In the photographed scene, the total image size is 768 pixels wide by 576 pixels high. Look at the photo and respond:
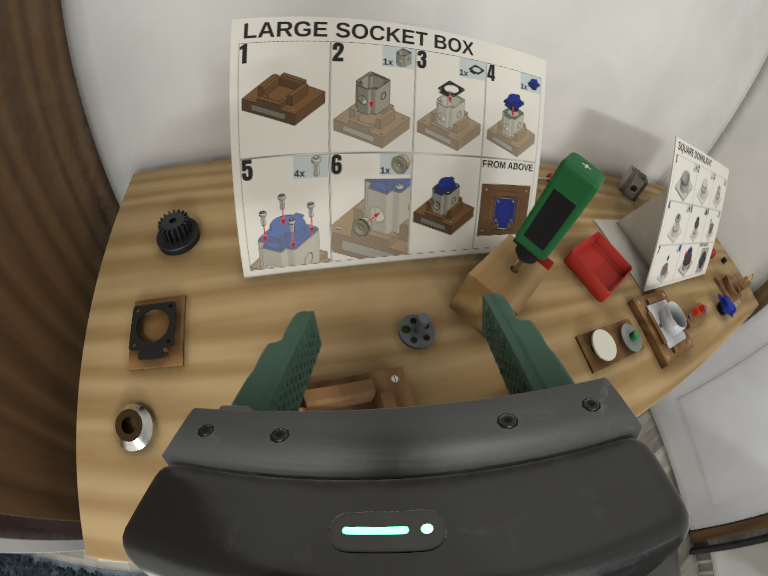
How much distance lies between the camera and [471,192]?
432 millimetres

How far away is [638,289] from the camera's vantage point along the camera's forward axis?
525 mm

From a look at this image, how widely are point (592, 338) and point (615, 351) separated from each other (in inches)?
1.83

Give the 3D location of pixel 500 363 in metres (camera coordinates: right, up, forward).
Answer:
(0.046, -0.030, 0.126)

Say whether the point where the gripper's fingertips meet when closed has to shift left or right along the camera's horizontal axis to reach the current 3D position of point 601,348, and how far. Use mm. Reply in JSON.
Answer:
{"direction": "right", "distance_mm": 296}

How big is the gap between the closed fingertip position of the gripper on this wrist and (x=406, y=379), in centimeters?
17.4

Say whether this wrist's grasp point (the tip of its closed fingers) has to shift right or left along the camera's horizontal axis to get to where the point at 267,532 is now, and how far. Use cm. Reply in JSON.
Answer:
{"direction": "left", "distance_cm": 2.7}

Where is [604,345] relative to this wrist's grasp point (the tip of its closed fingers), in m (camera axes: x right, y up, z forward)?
(0.305, -0.065, 0.240)

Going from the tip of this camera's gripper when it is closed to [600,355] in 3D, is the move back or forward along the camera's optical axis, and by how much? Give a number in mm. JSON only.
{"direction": "forward", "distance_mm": 229}

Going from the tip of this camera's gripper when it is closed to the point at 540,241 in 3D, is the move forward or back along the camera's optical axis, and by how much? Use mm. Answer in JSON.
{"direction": "forward", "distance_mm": 147}

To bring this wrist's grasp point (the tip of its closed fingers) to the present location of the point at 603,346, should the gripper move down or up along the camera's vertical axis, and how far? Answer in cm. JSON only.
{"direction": "down", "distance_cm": 6.6}

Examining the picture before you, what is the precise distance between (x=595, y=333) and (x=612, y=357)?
0.144 feet

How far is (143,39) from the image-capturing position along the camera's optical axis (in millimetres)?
301

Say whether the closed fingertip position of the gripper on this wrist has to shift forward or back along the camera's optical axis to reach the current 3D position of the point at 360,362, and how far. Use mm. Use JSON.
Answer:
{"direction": "forward", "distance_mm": 191}

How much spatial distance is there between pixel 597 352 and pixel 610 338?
44 mm

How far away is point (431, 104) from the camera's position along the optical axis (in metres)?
0.36

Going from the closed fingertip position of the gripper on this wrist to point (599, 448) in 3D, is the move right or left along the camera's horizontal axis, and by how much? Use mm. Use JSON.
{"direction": "right", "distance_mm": 35}

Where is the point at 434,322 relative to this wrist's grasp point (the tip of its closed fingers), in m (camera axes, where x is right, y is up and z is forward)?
(0.053, -0.025, 0.237)

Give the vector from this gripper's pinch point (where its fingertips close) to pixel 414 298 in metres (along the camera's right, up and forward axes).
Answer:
(0.030, 0.003, 0.252)

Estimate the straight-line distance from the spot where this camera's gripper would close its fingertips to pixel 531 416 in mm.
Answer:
102
